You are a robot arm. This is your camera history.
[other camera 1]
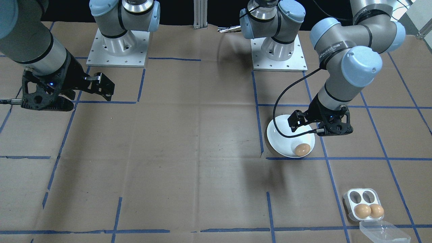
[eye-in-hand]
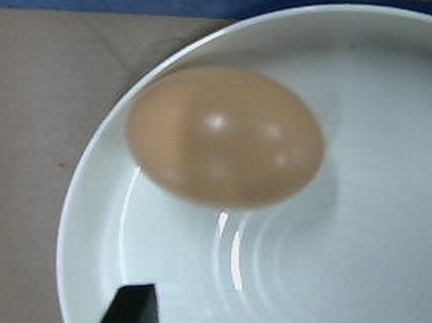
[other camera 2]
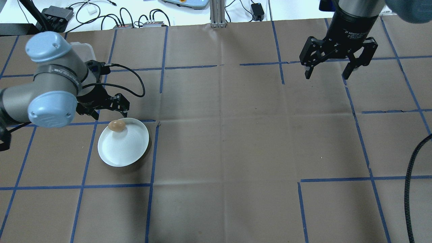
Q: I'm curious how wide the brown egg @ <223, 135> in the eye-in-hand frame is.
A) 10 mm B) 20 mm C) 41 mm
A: C)
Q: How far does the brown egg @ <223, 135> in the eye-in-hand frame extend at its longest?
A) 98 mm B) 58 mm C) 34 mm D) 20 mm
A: B)
